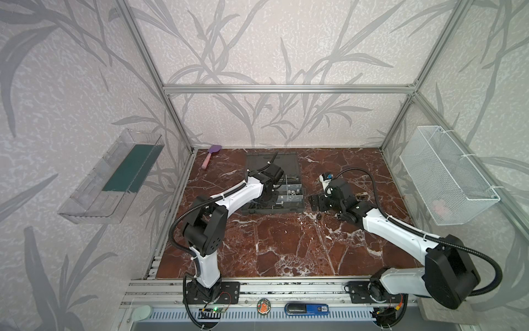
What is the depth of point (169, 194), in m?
1.061
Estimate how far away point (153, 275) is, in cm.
80.7
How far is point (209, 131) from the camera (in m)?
1.189
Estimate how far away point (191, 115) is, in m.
1.100
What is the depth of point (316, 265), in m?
0.817
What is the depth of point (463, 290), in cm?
42.4
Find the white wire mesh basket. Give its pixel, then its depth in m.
(463, 195), 0.609 m
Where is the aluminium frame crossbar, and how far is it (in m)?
(393, 89), 0.965 m
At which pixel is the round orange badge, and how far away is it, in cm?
(264, 305), 72.4 cm
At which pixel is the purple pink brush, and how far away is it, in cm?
(215, 147), 125.5 cm
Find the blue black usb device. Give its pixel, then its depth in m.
(293, 308), 0.673 m
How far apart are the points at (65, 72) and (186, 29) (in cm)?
43.0
